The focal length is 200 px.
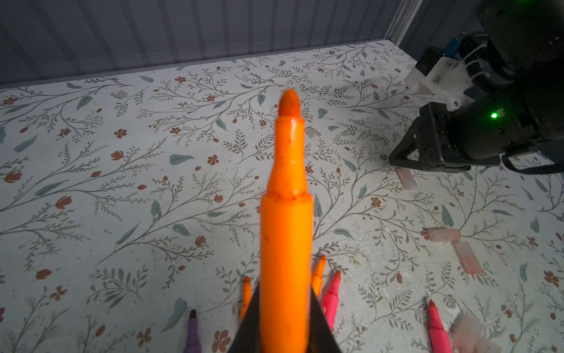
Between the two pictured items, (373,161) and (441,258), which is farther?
(373,161)

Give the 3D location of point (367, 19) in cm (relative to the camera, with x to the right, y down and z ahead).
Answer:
(24.5, -42.2, 57.2)

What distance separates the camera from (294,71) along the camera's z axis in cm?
44.0

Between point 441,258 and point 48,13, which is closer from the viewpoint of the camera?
point 441,258

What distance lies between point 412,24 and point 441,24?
0.277 feet

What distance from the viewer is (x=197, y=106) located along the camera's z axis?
34.2cm

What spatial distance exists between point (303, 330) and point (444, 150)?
0.234 meters

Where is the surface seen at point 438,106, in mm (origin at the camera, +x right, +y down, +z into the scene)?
(177, -74, 224)

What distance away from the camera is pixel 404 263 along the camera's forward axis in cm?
24.5

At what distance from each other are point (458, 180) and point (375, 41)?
1.498 ft

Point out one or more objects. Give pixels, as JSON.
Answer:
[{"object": "orange pen", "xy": [286, 214]}]

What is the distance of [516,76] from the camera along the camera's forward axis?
0.568 feet

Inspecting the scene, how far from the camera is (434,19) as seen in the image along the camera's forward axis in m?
0.548

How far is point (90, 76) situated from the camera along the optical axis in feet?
1.164

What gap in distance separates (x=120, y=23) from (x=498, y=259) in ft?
2.231

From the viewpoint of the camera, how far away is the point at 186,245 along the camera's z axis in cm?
22.4

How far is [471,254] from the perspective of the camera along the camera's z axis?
25.2cm

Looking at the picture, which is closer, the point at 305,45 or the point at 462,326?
the point at 462,326
